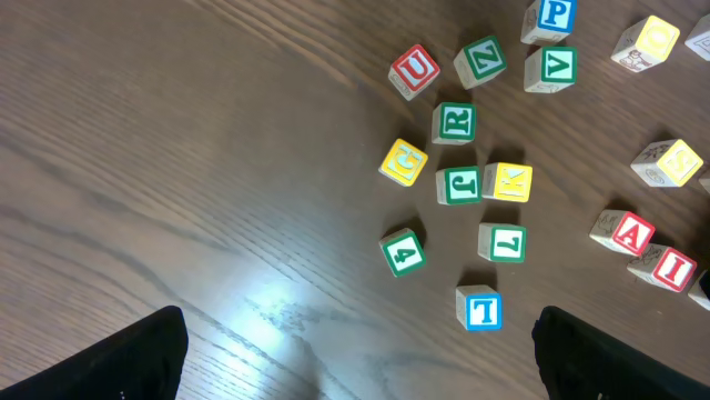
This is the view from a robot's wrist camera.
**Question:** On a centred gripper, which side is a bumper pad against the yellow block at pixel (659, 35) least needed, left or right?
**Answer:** left

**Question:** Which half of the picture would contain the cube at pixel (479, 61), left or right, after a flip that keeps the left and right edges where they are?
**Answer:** right

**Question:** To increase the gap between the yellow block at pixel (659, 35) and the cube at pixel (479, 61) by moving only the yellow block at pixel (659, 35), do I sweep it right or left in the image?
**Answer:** right

